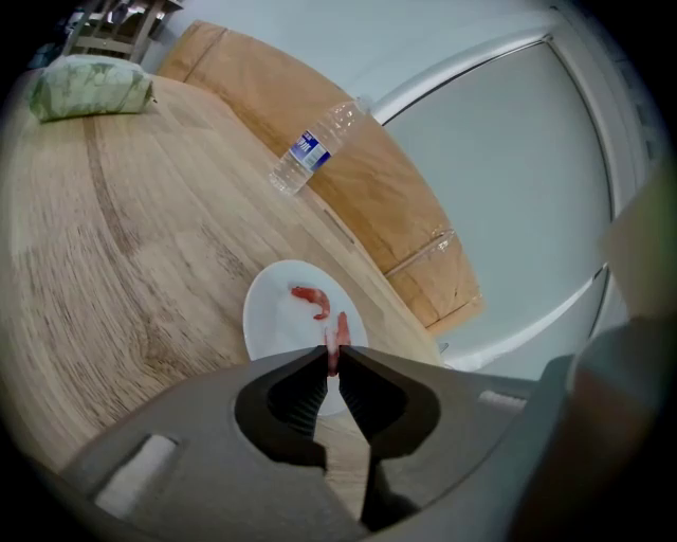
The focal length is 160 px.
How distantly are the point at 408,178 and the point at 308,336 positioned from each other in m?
0.470

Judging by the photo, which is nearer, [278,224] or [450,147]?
[278,224]

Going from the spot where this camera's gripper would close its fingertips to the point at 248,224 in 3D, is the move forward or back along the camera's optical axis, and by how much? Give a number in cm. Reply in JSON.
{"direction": "forward", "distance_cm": 5.6}

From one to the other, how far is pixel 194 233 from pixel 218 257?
0.032 m

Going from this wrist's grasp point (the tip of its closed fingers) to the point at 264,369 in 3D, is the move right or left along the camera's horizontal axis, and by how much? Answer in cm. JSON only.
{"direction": "left", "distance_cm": 4.2}

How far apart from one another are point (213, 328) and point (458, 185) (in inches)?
32.67

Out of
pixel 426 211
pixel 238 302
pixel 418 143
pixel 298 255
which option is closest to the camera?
pixel 238 302

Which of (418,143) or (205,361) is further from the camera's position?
(418,143)

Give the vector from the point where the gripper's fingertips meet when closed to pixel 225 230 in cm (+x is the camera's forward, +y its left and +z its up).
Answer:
(2.8, 11.8, 9.3)

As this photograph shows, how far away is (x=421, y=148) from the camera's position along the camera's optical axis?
495mm

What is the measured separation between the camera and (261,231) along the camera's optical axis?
179mm

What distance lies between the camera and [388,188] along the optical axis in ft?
1.371

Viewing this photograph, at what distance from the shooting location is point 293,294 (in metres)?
0.157

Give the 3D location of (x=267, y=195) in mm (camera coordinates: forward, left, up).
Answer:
(230, 111, 119)

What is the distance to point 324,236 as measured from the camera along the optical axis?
30.6 centimetres

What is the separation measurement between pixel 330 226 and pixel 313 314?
0.834ft

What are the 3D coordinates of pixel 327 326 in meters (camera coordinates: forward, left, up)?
(0.169, 0.010, -0.062)

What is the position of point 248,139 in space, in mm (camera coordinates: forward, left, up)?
(296, 217, 319)

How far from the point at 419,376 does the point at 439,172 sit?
0.743m

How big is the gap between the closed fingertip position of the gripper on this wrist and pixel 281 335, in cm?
5.7

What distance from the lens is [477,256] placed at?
2.081ft

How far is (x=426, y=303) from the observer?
1.861ft

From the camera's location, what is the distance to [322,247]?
0.275 m

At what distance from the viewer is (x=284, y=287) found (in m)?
0.152

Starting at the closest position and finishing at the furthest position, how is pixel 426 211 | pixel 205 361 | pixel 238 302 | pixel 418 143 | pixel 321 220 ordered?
pixel 205 361, pixel 238 302, pixel 321 220, pixel 426 211, pixel 418 143

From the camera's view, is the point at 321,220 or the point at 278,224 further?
the point at 321,220

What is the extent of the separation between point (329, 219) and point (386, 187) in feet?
0.648
